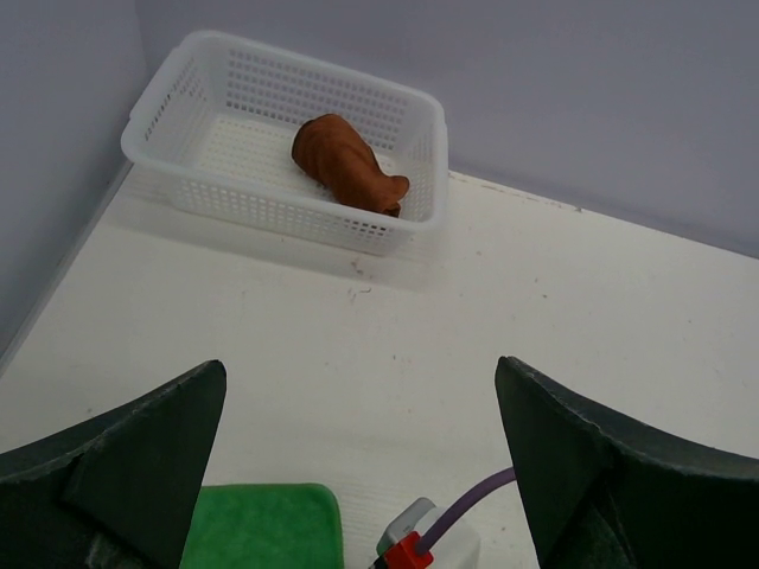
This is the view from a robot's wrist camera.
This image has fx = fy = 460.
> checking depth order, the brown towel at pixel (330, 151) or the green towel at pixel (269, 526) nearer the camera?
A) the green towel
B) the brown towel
A
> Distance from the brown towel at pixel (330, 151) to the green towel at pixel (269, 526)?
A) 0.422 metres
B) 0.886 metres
A
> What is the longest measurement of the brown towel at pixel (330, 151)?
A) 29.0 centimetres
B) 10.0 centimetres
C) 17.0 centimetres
C
